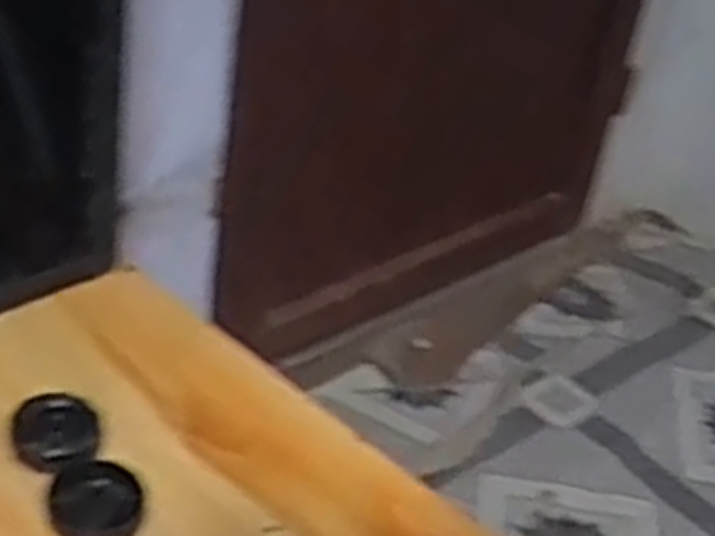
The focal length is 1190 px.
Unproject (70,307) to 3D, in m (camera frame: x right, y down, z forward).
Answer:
(-0.166, 0.023, 0.685)

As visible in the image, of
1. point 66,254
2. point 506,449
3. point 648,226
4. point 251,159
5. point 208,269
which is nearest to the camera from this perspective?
point 66,254

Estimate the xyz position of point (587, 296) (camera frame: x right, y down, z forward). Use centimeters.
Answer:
(34.8, 4.3, 181.6)

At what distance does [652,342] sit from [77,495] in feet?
4.305

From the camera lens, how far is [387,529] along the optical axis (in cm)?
57.9

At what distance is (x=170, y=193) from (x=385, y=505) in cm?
71.6

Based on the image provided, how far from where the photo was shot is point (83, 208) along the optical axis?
715 millimetres

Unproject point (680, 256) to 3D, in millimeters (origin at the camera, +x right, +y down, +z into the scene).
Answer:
(508, -17, 1888)

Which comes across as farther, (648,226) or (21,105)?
(648,226)

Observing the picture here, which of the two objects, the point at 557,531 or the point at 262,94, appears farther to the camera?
the point at 262,94

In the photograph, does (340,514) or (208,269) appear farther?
(208,269)

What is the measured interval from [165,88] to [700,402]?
2.899 ft

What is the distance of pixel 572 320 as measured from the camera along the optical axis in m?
1.736

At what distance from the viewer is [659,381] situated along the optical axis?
5.368ft

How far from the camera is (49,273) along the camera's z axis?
2.273 feet

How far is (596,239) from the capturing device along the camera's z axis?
202.4 centimetres

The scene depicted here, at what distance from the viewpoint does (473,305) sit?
1.729m

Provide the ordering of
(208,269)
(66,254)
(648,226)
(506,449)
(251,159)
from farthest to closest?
(648,226) > (251,159) > (506,449) > (208,269) > (66,254)

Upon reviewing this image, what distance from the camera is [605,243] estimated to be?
6.675 feet

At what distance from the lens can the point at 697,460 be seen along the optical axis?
1.538 meters

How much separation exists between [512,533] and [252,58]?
0.688 m

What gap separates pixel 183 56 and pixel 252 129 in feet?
1.729

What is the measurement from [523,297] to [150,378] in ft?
4.093
